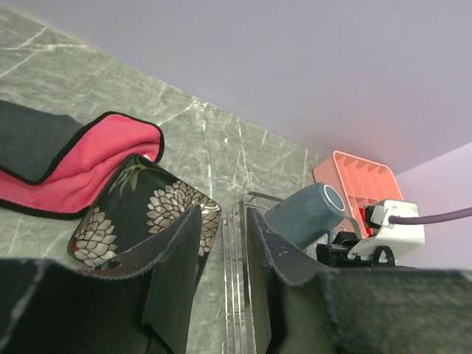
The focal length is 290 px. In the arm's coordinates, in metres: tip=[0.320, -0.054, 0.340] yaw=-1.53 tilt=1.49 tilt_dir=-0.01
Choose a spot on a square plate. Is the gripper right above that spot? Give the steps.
Square plate: pixel (141, 214)
Going straight down, the gripper lands at: (88, 304)
Error right in the picture ≈ 0.039 m
Error up in the picture ≈ 0.138 m
Picture right, in the arm's axes = (cos(yaw), sin(yaw)) = (cos(-1.53), sin(-1.53)) = (0.041, -0.999)
Picture up, in the arm's axes = (-sin(yaw), cos(yaw)) = (0.999, 0.041)
Move = error right * picture right + error up * picture up = 0.039 * (0.041, -0.999) + 0.138 * (0.999, 0.041) = (0.139, -0.033) m
New position = tip + move = (0.320, -0.054) + (0.139, -0.033) = (0.459, -0.087) m
Distance to move = sqrt(0.139^2 + (-0.033)^2) = 0.143 m
Lined up (within 0.02 m)? 0.143 >= 0.02, so no
